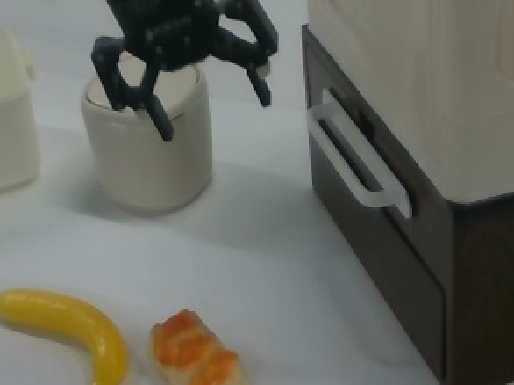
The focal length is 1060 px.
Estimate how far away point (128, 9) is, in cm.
82.1
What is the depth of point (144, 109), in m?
0.904
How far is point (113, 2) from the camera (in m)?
0.827
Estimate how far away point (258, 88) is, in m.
0.877
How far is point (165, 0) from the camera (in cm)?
81.5
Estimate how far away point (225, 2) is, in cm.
84.3
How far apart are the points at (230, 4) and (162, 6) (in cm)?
6.1
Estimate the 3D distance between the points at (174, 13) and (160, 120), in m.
0.117
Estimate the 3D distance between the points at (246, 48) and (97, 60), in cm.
12.3
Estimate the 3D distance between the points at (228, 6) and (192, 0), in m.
0.035
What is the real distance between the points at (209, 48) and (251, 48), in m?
0.040
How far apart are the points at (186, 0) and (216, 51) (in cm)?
5.4
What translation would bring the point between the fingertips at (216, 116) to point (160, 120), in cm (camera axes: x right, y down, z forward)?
-4.8, 0.3, -0.5
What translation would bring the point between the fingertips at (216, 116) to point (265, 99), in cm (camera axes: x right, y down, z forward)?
3.9, -1.4, -2.7
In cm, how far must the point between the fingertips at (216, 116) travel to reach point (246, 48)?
6.8
